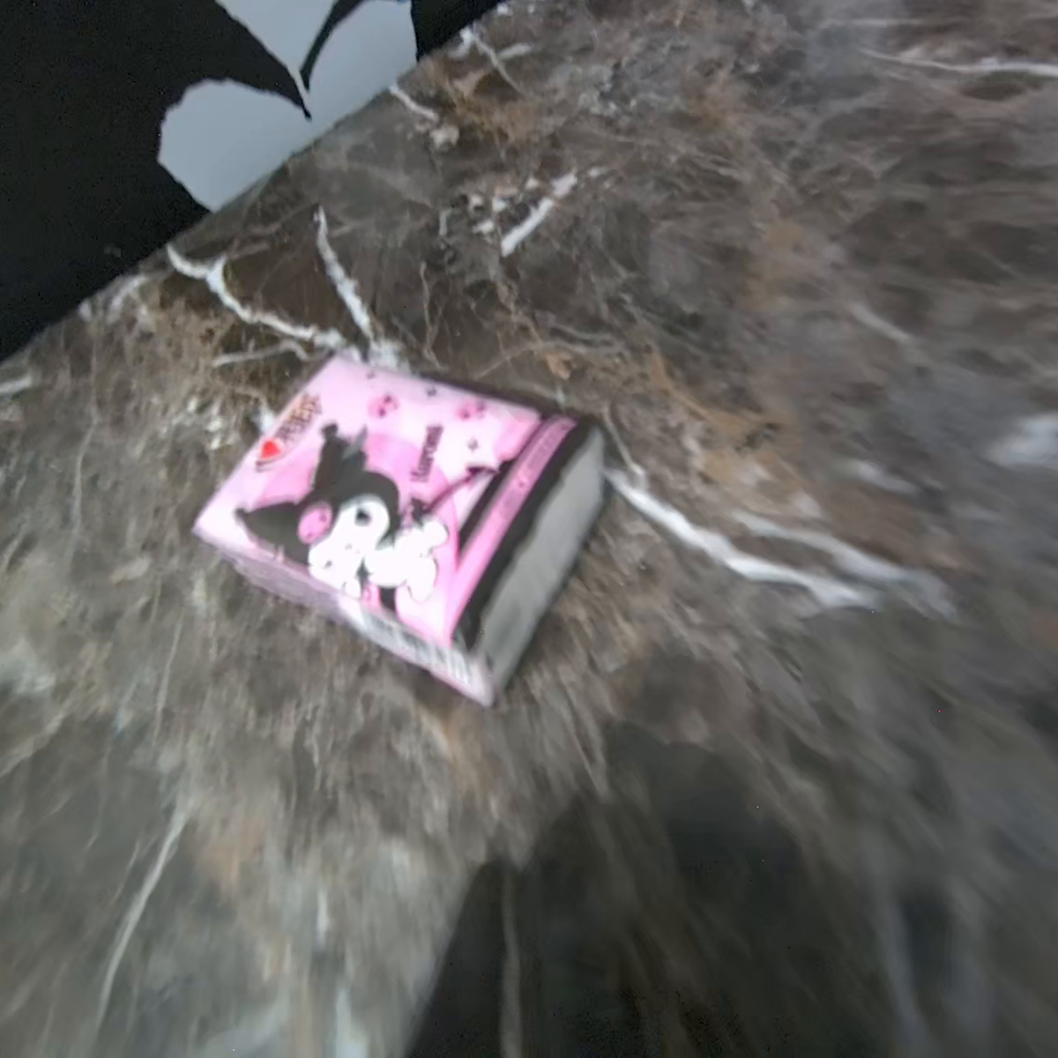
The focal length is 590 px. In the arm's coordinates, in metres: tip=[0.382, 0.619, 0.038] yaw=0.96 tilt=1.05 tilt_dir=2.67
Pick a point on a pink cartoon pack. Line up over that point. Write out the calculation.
Pink cartoon pack: at (411, 504)
Where the gripper would land: (532, 889)
Offset right in the picture ≈ -0.015 m
Offset up in the picture ≈ 0.059 m
Picture right, in the arm's axes = (cos(yaw), sin(yaw)) = (cos(0.96), sin(0.96)) = (0.574, 0.819)
Picture up, in the arm's axes = (-sin(yaw), cos(yaw)) = (-0.819, 0.574)
Move = offset right × picture right + offset up × picture up = -0.015 × (0.574, 0.819) + 0.059 × (-0.819, 0.574) = (-0.057, 0.022) m
Target = tip + move = (0.382, 0.619) + (-0.057, 0.022) = (0.325, 0.641) m
Length of the move = √((-0.057)² + 0.022²) = 0.061 m
Already lined up (within 0.02 m)? 0.061 ≥ 0.02, so no
